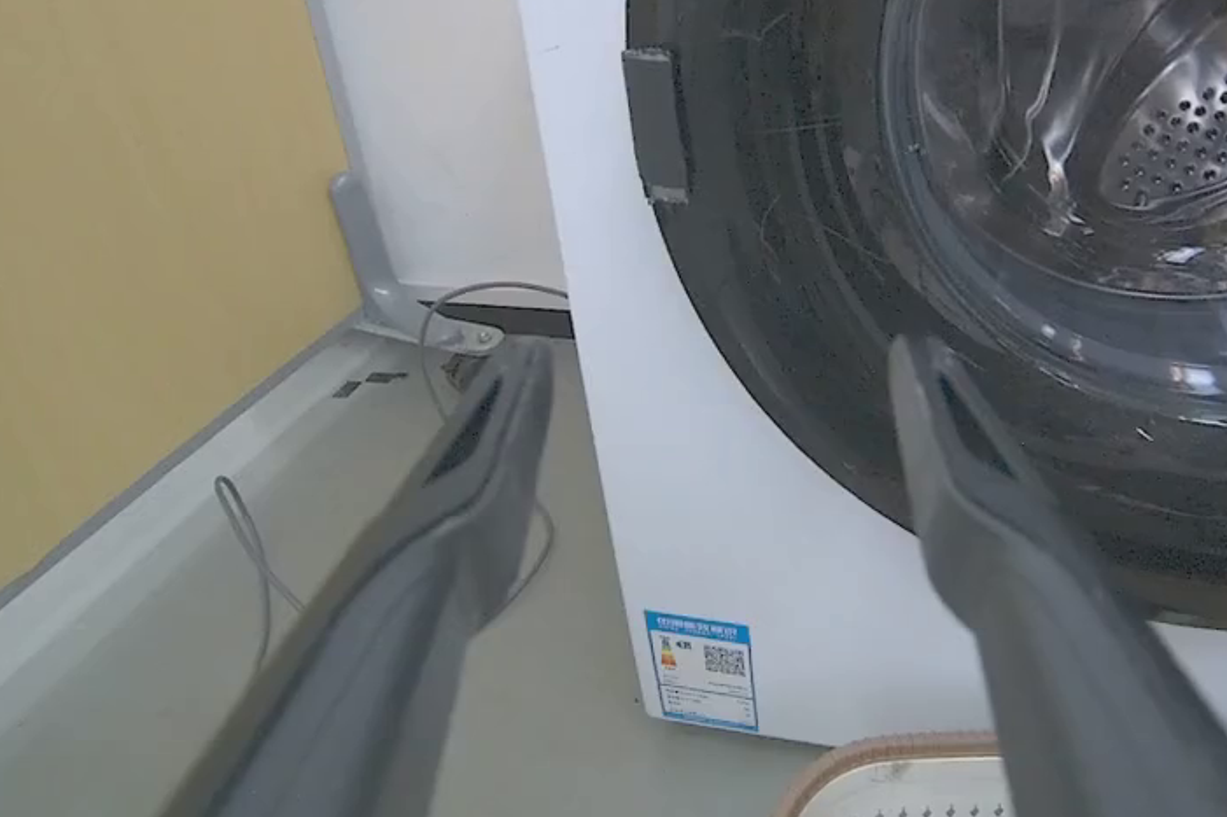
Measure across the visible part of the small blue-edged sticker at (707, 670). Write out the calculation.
Actual span ≈ 6.8 cm
Opposite edges: (653, 670), (751, 670)
Span in pixels = 751 − 653 = 98 px
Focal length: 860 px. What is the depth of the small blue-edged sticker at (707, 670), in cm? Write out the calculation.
Depth = focal length × actual span ÷ span in pixels = 860 × 6.8 ÷ 98 = 59.7 cm
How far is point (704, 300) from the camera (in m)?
0.377
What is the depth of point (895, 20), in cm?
33.9
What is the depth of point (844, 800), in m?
0.443
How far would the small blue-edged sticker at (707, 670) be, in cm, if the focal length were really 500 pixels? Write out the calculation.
Depth = focal length × actual span ÷ span in pixels = 500 × 6.8 ÷ 98 = 34.7 cm
